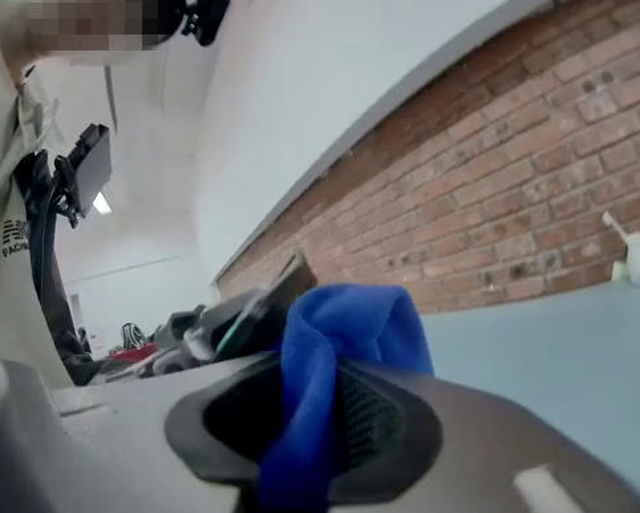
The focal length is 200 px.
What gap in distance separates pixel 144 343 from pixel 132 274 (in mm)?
1296

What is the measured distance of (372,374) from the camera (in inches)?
3.20

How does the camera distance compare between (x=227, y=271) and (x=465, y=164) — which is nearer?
(x=465, y=164)

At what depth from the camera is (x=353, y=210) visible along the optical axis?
83.7 centimetres

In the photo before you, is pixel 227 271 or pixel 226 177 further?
pixel 227 271

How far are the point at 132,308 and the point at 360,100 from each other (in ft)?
14.229

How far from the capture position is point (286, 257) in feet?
4.412

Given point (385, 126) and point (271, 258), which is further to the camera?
point (271, 258)

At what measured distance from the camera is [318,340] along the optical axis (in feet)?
0.318

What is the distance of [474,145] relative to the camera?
0.451m

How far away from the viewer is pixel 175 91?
1325mm

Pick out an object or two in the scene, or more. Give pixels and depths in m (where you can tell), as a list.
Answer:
- cloth (325,379): 0.089 m
- calculator (262,301)

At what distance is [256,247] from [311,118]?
121.7cm

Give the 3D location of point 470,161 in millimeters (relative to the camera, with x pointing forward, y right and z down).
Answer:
(474, 434, -269)

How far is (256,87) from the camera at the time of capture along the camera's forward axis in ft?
2.941

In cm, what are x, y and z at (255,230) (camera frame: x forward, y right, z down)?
(134.7, -44.7, -18.1)

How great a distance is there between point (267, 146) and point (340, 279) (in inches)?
31.04

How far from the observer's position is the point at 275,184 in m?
0.987
